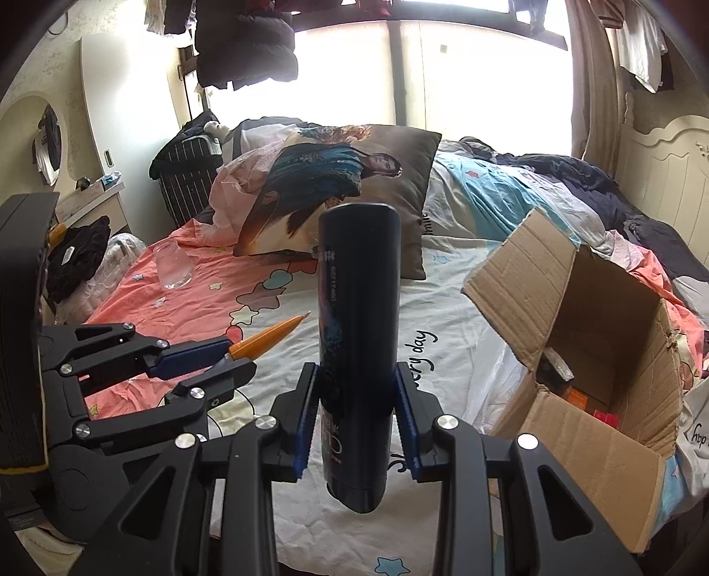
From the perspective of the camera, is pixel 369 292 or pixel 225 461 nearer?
pixel 225 461

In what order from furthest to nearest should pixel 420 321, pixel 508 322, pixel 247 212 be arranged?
pixel 247 212, pixel 420 321, pixel 508 322

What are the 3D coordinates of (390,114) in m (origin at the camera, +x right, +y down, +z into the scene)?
(0.182, -0.978, 1.161)

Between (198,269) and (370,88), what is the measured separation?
119.2 centimetres

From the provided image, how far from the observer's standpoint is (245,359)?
14.7cm

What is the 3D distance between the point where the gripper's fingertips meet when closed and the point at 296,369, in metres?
0.26

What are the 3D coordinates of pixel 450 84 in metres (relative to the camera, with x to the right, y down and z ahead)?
(0.477, -1.092, 0.971)

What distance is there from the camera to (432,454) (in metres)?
0.07

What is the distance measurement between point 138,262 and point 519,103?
1724mm

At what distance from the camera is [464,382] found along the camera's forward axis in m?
0.33

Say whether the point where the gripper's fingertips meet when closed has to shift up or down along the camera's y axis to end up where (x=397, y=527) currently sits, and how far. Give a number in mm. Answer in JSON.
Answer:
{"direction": "down", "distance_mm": 189}

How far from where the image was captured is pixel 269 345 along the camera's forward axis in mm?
158

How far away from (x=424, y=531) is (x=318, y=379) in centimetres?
23.2

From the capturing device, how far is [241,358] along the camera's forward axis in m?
0.15

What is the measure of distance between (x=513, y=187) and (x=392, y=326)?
0.69m

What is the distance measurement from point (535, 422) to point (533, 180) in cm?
75.4

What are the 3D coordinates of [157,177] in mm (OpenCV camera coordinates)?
(-864, -549, 864)

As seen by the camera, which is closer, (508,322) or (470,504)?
(470,504)

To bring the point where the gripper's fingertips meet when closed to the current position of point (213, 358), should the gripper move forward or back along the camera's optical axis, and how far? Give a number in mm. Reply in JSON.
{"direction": "forward", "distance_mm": 19}

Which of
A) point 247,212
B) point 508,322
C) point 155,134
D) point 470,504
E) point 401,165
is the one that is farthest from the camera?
point 155,134

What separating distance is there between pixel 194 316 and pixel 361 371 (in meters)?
0.49

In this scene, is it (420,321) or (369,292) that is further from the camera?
(420,321)

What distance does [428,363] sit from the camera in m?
0.35

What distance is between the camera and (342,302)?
0.302ft

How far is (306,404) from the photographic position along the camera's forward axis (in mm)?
90

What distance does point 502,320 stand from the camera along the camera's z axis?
17.0cm

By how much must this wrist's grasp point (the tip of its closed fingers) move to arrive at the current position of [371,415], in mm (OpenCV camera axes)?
(5, 6, -33)
